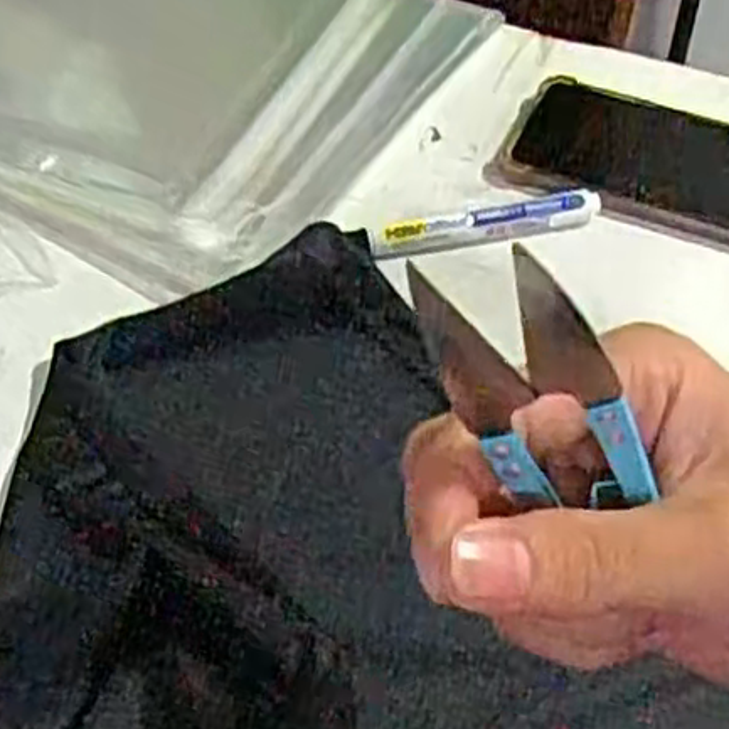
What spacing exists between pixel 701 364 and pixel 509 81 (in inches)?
16.12

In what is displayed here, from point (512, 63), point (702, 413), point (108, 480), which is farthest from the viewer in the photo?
point (512, 63)

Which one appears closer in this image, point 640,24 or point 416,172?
point 416,172

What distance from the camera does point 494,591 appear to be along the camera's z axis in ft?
0.611

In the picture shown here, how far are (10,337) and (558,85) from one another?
0.304m

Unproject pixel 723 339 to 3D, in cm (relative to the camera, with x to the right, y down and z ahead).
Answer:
(16.2, -1.1, 49.9)

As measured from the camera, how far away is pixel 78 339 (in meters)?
0.486

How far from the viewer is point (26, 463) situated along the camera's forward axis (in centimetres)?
45.8

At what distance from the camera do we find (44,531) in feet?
1.428

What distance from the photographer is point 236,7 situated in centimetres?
97.7

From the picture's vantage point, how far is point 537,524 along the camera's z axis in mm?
196

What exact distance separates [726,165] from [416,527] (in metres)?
0.418

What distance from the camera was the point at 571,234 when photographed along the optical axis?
1.749 feet

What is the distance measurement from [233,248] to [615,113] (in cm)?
21.0

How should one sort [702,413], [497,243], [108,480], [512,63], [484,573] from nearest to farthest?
[484,573], [702,413], [108,480], [497,243], [512,63]

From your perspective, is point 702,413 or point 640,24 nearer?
point 702,413

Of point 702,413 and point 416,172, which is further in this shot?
point 416,172

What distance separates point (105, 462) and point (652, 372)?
0.918 ft

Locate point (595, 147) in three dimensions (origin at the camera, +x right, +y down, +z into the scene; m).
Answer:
(0.116, -0.109, 0.559)

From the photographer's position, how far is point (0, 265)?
1.739 ft

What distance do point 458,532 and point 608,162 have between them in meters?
0.406

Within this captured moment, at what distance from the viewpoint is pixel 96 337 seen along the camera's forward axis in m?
0.485

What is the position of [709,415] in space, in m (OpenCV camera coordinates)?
(0.069, 0.010, 0.222)
